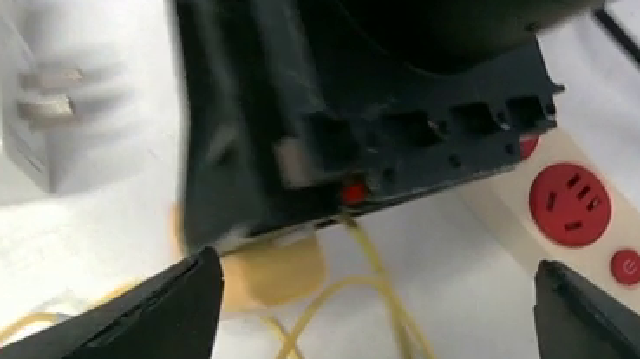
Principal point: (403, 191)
Input: Locate the power strip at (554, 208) relative to the gripper fingertips. Express the answer as x, y, z in cm on the camera axes x right, y down, z forward.
Output: [6.8, -1.1, 13.1]
